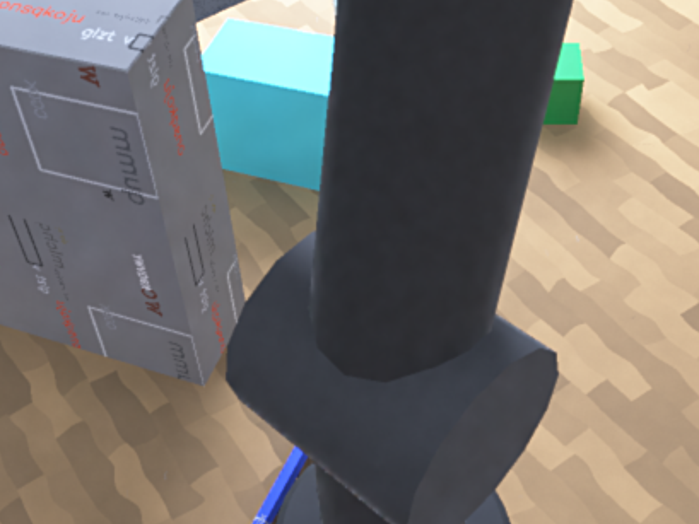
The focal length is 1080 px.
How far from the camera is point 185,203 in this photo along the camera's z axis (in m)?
0.507

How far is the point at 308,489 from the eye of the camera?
50.5cm

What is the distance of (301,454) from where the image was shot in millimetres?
548

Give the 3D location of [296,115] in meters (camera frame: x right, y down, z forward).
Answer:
(-0.032, -0.088, 0.643)

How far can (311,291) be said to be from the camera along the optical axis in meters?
0.365

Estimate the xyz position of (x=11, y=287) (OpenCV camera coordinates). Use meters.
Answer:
(-0.188, 0.014, 0.585)

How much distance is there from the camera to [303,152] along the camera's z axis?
0.665 m

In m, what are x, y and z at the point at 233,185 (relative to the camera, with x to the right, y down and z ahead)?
(-0.075, -0.050, 0.693)

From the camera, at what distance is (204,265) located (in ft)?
1.793

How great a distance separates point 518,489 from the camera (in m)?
0.541

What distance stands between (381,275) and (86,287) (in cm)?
27.2

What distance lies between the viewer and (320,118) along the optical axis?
2.094 ft

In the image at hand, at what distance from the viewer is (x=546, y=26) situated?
0.279 meters
